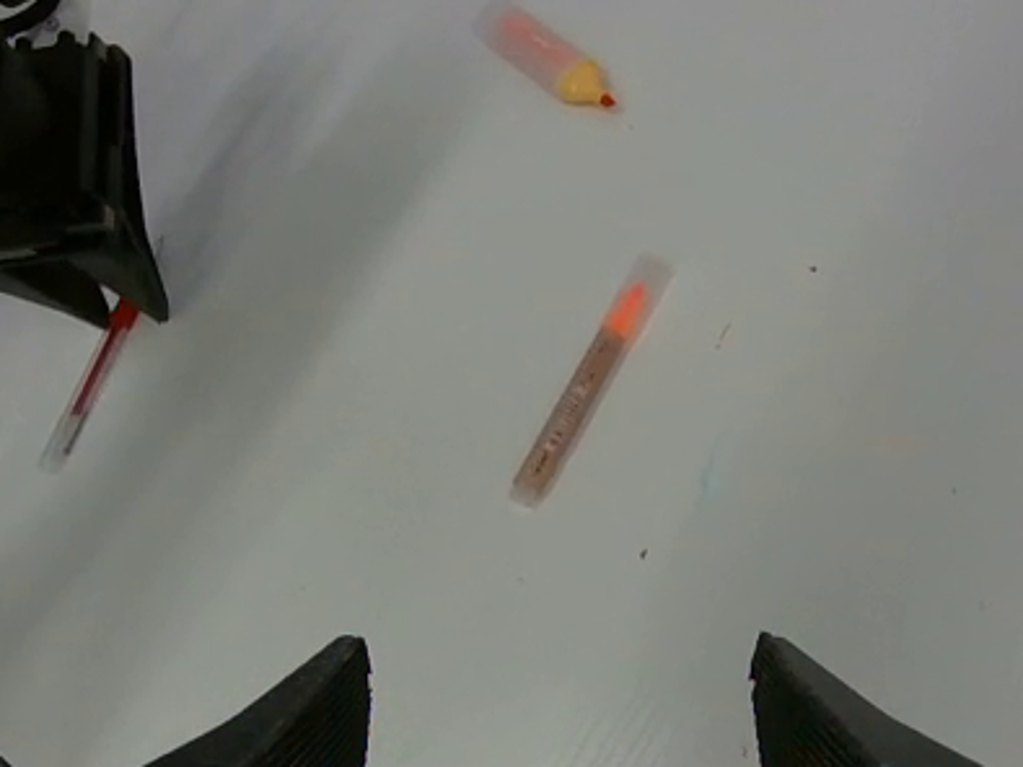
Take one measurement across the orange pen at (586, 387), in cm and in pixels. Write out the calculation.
True size: about 12.1 cm
Opposite edges: (522, 504), (658, 260)
Size in the image = sqrt((658 - 522)^2 + (504 - 260)^2) = 279 px
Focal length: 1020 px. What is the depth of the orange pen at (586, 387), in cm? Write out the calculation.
Depth = focal length * true size / size in the image = 1020 * 12.1 / 279 = 44.2 cm
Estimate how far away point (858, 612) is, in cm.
34.9
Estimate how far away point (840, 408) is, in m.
0.381
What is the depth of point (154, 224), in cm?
53.4
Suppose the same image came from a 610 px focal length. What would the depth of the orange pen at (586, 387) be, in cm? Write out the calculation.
Depth = focal length * true size / size in the image = 610 * 12.1 / 279 = 26.5 cm
